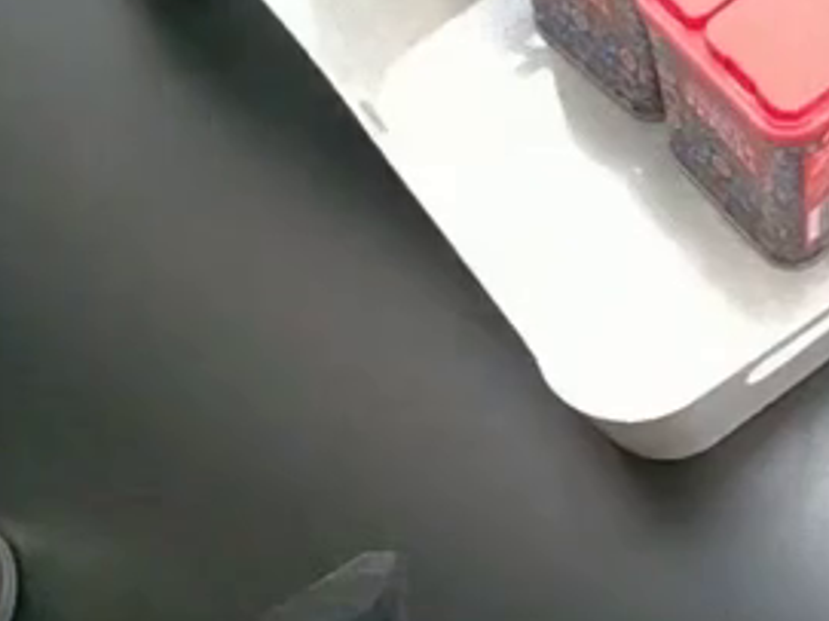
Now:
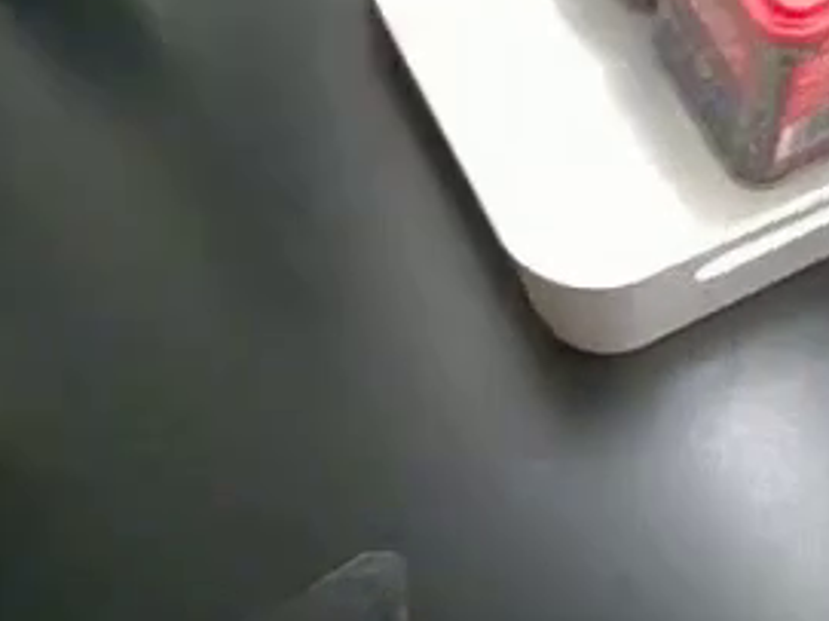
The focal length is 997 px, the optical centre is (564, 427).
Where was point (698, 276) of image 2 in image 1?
[750, 380]
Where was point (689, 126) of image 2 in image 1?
[719, 219]
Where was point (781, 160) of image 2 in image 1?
[815, 239]
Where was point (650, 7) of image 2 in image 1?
[659, 116]
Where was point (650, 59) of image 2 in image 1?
[669, 161]
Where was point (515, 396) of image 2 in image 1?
[599, 513]
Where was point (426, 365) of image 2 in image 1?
[509, 498]
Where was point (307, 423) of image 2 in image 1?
[406, 573]
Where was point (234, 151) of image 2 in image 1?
[297, 326]
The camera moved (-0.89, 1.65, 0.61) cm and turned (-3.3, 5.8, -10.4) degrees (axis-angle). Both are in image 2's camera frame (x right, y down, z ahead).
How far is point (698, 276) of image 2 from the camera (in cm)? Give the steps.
Same point in image 1: (750, 380)
Lens distortion: small
With the camera's turn undone = (750, 380) rotated by (3.3, -5.8, 10.4) degrees = (659, 349)
Disparity in y = 349 - 276 = 73 px
Pixels from centre = 349 - 427 = -78 px
Depth = (focal length * move down - pixels from centre * move ahead) / disparity = (997 * 1.65 - (-78) * 0.61) / 73 = (1645.05 - (-47.58)) / 73 = 1692.63 / 73 = 23.2 cm
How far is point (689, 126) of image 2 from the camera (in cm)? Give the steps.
Same point in image 1: (719, 219)
Lens distortion: small
With the camera's turn undone = (719, 219) rotated by (3.3, -5.8, 10.4) degrees = (659, 184)
Disparity in y = 184 - 126 = 58 px
Pixels from centre = 184 - 427 = -243 px
Depth = (focal length * move down - pixels from centre * move ahead) / disparity = (997 * 1.65 - (-243) * 0.61) / 58 = (1645.05 - (-148.23)) / 58 = 1793.28 / 58 = 30.9 cm
